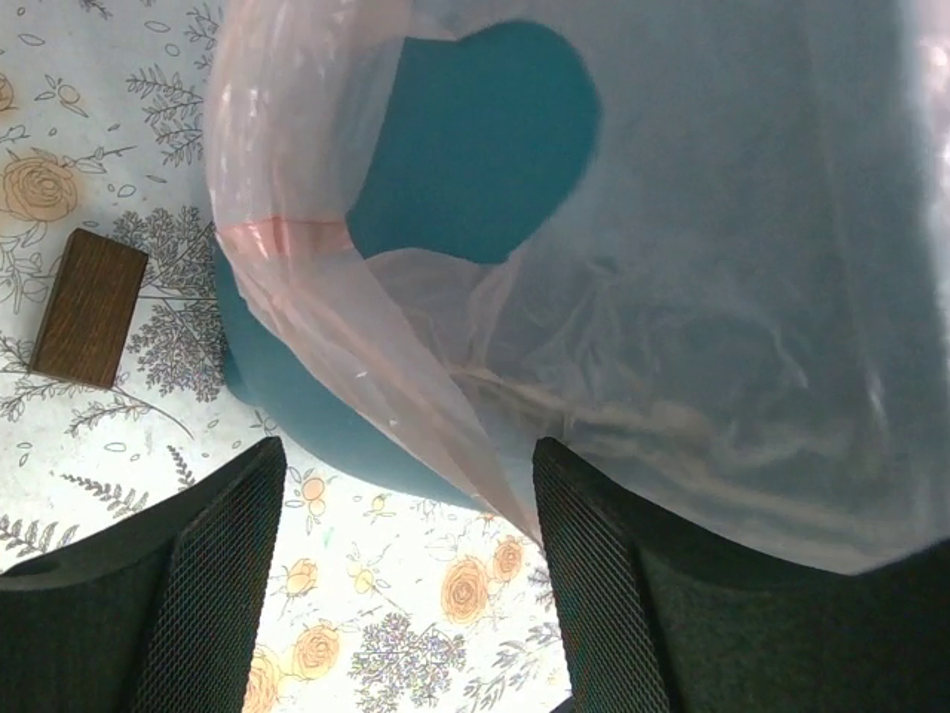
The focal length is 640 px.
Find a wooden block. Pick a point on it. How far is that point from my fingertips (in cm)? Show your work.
Where the fingertips would meet: pixel (410, 444), depth: about 14.9 cm
Wooden block: pixel (77, 349), depth: about 25.0 cm
Ahead = object depth - fingertip depth = 25.0 - 14.9 = 10.1 cm
Right of the fingertips: about -13.3 cm
Down from the fingertips: about -2.4 cm
Straight-line distance = sqrt(ahead^2 + right^2 + down^2) = sqrt(10.1^2 + (-13.3)^2 + (-2.4)^2) = 16.9 cm
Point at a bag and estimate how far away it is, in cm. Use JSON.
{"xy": [742, 326], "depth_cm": 12.7}
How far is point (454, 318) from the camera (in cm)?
16.3
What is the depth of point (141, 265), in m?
0.268
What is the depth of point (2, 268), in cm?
24.7
